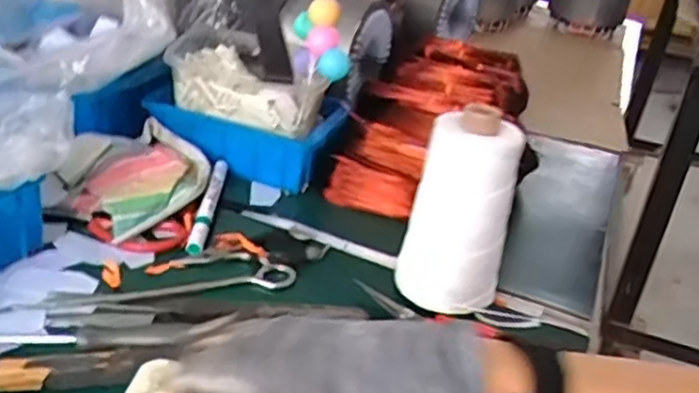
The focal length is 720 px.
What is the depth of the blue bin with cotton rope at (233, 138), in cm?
79.6
